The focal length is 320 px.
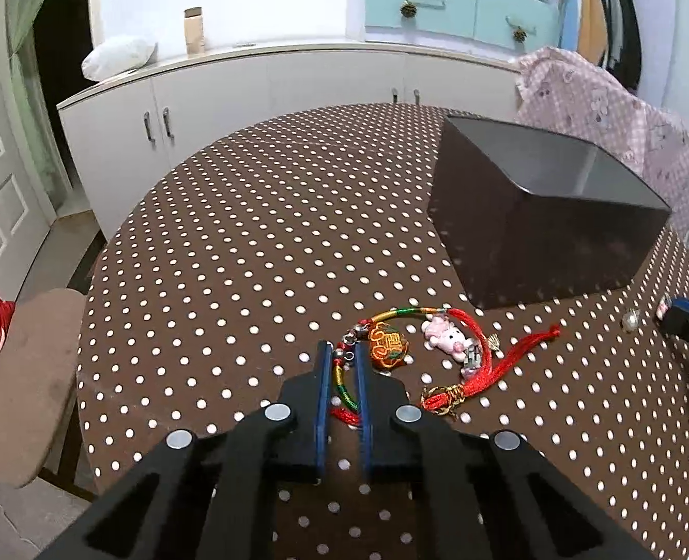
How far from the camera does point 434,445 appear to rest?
65mm

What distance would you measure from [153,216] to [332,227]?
0.13m

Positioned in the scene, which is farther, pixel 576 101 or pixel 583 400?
pixel 576 101

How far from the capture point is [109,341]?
0.13 meters

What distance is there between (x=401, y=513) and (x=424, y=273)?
0.386 ft

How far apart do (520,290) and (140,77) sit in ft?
3.43

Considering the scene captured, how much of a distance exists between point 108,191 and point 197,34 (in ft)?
2.19

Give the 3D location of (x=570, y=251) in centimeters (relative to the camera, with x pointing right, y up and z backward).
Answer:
(10.9, 1.3, -12.5)

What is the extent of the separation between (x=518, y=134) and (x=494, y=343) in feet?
0.42

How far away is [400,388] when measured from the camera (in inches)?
3.64

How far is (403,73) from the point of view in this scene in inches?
30.63

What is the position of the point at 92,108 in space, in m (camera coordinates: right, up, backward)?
(-0.800, 0.538, -0.660)

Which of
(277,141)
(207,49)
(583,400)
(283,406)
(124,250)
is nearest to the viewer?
(283,406)

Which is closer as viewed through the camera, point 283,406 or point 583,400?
point 283,406

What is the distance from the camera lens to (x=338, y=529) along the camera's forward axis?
0.268 feet

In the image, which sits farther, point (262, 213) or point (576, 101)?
point (576, 101)

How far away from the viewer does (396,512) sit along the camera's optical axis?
0.282 feet

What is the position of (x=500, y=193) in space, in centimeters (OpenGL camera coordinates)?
(6.4, 3.5, -11.7)

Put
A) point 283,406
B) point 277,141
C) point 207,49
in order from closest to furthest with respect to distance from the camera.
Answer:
point 283,406, point 277,141, point 207,49

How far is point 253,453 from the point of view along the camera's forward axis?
0.06m

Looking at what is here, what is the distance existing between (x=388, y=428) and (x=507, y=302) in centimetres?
10.5

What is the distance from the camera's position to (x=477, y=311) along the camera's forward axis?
0.15 m

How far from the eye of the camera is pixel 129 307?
0.473 feet
